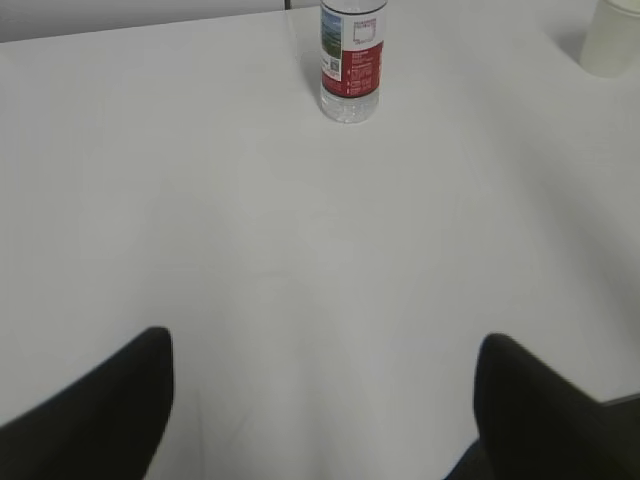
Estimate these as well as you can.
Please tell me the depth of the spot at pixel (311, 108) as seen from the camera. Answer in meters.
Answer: The picture puts the spot at pixel (311, 108) at a depth of 0.527m.
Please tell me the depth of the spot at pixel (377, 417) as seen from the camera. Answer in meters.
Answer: The picture puts the spot at pixel (377, 417) at a depth of 0.319m.
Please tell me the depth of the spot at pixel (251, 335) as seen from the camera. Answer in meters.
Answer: The picture puts the spot at pixel (251, 335) at a depth of 0.358m.
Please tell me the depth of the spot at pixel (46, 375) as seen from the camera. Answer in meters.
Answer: The picture puts the spot at pixel (46, 375) at a depth of 0.342m.
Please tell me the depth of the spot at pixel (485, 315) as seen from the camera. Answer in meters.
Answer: The picture puts the spot at pixel (485, 315) at a depth of 0.364m.
